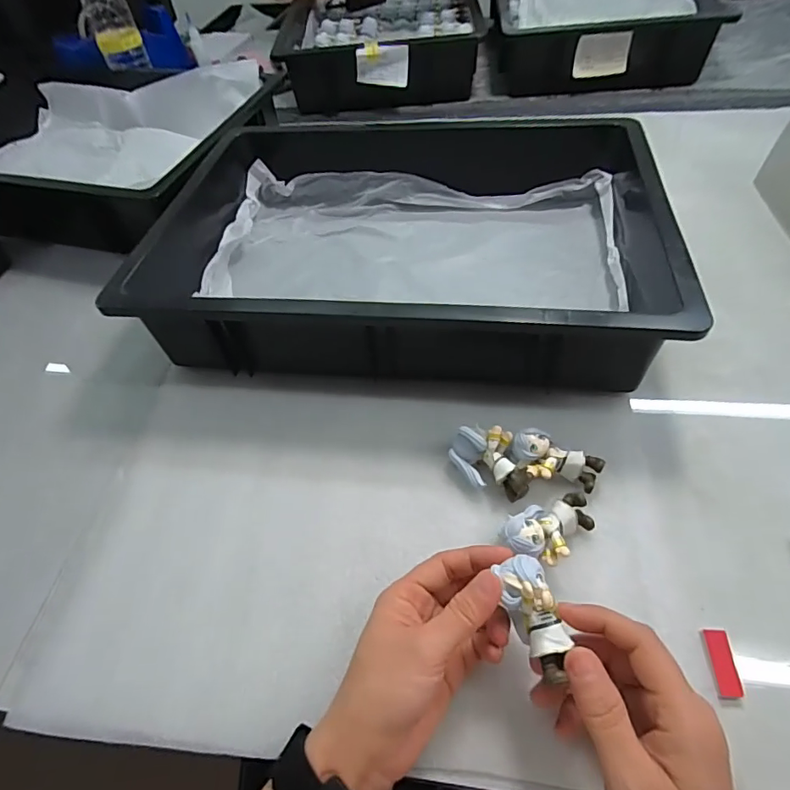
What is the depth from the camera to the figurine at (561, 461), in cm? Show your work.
Edges: (511, 443), (596, 481)
True span across the view ≈ 6.7 cm
Span in the image = √((596 − 511)² + (481 − 443)²) = 93 px
Focal length ≈ 480 px
Depth = focal length × true span ÷ span in the image = 480 × 6.7 ÷ 93 = 34.6 cm
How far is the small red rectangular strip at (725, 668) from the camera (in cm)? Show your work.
Edges: (713, 628), (733, 700)
True span across the view ≈ 4.3 cm
Span in the image = √((733 − 713)² + (700 − 628)²) = 75 px
Depth = focal length × true span ÷ span in the image = 480 × 4.3 ÷ 75 = 27.5 cm
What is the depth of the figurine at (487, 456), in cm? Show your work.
Edges: (460, 427), (523, 496)
True span across the view ≈ 6.8 cm
Span in the image = √((523 − 460)² + (496 − 427)²) = 93 px
Depth = focal length × true span ÷ span in the image = 480 × 6.8 ÷ 93 = 35.1 cm
